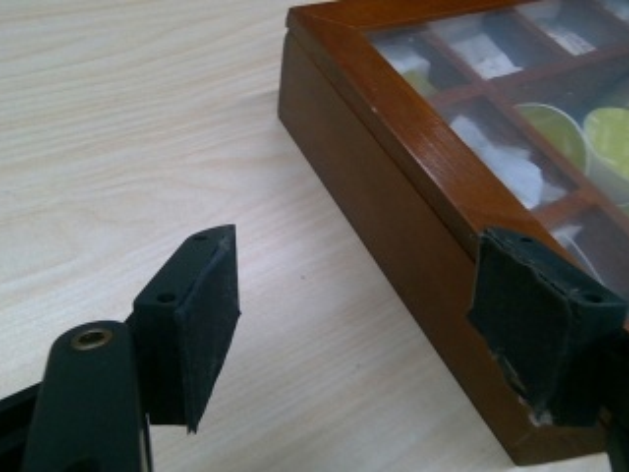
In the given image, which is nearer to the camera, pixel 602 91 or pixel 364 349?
pixel 364 349

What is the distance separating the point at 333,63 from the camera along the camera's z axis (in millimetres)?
170

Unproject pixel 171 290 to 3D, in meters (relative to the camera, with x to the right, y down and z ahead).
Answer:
(-0.025, 0.009, 0.074)

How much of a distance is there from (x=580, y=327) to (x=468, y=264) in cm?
6.8

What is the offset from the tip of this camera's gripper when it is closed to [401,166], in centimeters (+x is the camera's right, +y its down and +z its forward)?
(1.9, -3.2, 3.7)

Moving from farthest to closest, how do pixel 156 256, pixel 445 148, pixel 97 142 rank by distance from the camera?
pixel 97 142, pixel 156 256, pixel 445 148

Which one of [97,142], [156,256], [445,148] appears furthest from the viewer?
[97,142]

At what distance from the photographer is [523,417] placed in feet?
0.41

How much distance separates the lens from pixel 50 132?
203 millimetres

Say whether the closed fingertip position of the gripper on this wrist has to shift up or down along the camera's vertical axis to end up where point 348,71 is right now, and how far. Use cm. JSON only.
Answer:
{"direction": "up", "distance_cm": 7.2}

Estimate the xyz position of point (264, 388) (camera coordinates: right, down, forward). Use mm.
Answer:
(-18, 54, 151)

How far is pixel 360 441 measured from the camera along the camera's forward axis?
0.478ft

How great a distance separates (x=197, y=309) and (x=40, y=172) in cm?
15.8

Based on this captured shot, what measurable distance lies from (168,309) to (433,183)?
10.0 centimetres

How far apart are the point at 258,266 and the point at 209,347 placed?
3.80 inches

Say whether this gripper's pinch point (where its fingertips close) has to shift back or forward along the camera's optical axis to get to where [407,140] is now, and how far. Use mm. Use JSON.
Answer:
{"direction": "forward", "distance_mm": 36}

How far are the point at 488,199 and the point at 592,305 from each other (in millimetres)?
76

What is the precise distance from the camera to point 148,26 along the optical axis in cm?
26.1

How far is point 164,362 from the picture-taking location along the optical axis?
0.233 feet

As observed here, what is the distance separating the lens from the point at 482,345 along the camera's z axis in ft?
0.44

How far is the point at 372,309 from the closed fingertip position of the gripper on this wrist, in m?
0.07

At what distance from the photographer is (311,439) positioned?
144 mm

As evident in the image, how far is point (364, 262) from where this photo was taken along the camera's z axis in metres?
0.19

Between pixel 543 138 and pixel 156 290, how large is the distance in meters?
0.17

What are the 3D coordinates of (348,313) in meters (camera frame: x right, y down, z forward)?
(0.014, 0.031, 0.172)

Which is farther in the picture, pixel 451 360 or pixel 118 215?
pixel 118 215
